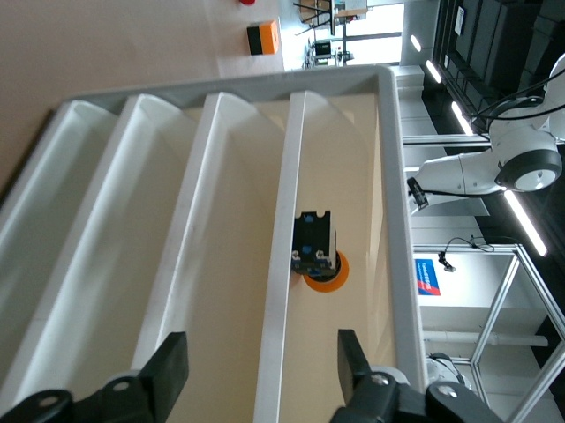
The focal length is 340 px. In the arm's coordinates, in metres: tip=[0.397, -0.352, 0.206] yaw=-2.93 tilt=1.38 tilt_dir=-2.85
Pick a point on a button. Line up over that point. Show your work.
Button: at (320, 256)
Going straight down, the gripper lands at: (263, 344)
Error right in the picture ≈ 0.074 m
Error up in the picture ≈ 0.033 m
Picture right, in the arm's axes = (cos(yaw), sin(yaw)) = (cos(-2.93), sin(-2.93)) = (-0.978, -0.210)
Picture up, in the arm's axes = (-sin(yaw), cos(yaw)) = (0.210, -0.978)
Move = error right · picture right + error up · picture up = 0.074 · (-0.978, -0.210) + 0.033 · (0.210, -0.978) = (-0.065, -0.048) m
Goal = tip + move = (0.397, -0.352) + (-0.065, -0.048) = (0.332, -0.400) m
Length of the move = √((-0.065)² + (-0.048)²) = 0.081 m
Lined up before moving (within 0.02 m)? 0.081 ≥ 0.02, so no
